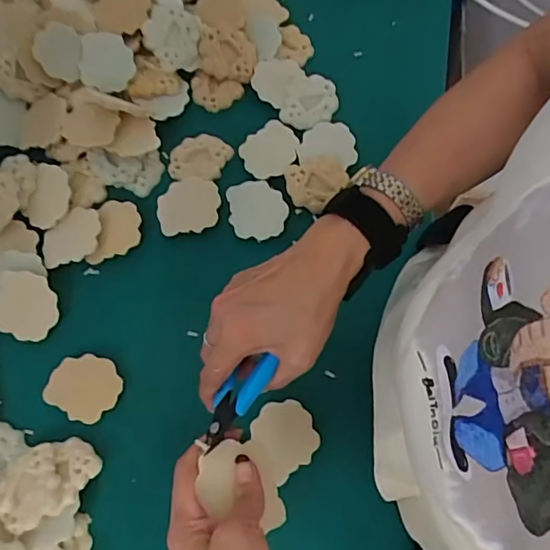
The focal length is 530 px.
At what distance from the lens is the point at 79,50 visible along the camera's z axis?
536mm

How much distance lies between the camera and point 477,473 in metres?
0.241

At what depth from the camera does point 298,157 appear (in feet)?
1.736

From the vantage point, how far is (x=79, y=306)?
504mm

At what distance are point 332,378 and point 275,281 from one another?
16.4 cm

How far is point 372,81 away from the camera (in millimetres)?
593

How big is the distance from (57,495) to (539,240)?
0.414 metres

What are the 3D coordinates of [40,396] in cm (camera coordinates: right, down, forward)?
(-21.2, 10.9, 48.0)

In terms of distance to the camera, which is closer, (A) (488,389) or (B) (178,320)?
(A) (488,389)

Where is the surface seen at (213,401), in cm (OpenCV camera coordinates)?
(-4.4, 8.9, 37.4)

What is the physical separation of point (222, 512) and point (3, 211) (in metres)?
0.363

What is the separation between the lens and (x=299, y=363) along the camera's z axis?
342mm

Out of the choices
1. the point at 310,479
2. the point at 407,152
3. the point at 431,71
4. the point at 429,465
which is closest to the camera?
the point at 429,465

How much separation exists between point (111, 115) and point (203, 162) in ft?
0.326

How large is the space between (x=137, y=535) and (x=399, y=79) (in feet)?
1.779

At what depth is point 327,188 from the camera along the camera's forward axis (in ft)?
1.720

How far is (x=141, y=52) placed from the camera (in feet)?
1.842

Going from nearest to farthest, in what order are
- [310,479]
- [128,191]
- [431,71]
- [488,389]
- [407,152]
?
[488,389] < [407,152] < [310,479] < [128,191] < [431,71]

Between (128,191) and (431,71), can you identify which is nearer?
(128,191)

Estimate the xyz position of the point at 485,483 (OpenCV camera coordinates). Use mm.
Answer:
(94, 93, 235)

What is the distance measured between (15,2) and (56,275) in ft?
0.926

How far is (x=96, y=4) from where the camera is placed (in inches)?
22.06

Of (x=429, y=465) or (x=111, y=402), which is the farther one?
(x=111, y=402)
